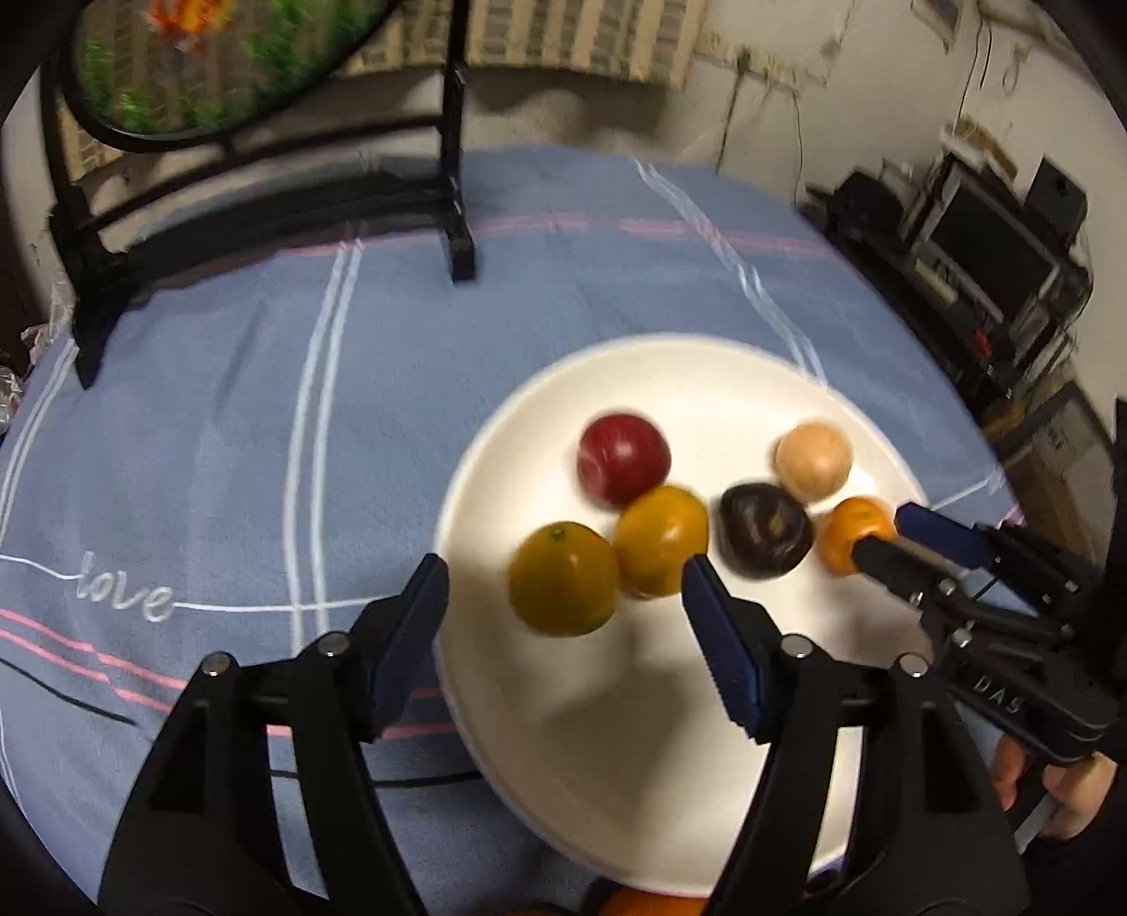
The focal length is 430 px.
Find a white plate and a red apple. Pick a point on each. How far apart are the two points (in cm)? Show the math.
White plate: pixel (613, 762), depth ≈ 12.4 cm
Red apple: pixel (622, 459), depth ≈ 16.3 cm
Difference in the image plane ≈ 10.8 cm
Depth difference = 16.3 - 12.4 = 3.9 cm
Distance = √(difference in the image plane² + depth difference²) = √(10.8² + 3.9²) = 11.5 cm
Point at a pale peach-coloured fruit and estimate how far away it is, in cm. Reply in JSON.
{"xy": [814, 459], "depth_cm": 18.8}
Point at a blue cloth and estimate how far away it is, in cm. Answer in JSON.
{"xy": [282, 423], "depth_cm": 18.7}
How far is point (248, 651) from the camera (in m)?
0.127
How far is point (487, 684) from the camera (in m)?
0.123
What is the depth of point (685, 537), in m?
0.146
